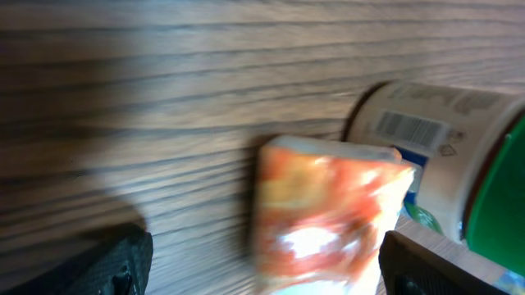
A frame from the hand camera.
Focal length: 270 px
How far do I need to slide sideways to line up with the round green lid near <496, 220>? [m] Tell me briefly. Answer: It's 0.080m right.
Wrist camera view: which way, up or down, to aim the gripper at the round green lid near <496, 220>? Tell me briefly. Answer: It's up.
